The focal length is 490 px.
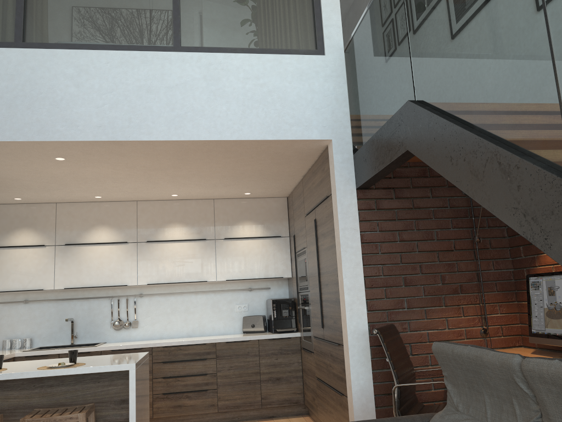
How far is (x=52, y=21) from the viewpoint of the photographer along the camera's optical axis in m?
3.64

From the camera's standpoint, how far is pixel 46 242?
5269 millimetres

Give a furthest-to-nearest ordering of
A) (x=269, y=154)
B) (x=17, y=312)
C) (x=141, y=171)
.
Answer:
(x=17, y=312)
(x=141, y=171)
(x=269, y=154)

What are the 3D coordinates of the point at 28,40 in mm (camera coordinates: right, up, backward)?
(-1857, 1255, -3584)

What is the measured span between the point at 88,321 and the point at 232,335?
164cm

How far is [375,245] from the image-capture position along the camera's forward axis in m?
3.65

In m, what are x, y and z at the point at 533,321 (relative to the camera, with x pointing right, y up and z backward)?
(1.71, -0.74, -3.28)

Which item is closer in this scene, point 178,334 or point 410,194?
point 410,194

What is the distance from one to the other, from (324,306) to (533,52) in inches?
111

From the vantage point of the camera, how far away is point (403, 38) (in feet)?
9.48

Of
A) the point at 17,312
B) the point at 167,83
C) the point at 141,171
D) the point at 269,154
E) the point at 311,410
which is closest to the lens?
the point at 167,83

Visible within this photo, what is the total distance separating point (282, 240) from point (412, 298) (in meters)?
2.28

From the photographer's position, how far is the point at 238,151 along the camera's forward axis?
3913 mm

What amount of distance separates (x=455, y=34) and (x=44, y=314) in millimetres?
5069

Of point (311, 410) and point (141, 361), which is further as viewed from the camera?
point (311, 410)

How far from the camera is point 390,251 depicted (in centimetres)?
366

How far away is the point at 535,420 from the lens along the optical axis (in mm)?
1594

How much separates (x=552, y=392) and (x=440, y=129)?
1315 mm

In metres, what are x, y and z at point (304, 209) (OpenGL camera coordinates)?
(0.23, 0.01, -4.85)

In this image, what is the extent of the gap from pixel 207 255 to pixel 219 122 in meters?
2.23

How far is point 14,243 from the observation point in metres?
5.22

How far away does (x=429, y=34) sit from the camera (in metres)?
2.56

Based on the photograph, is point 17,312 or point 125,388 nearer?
point 125,388
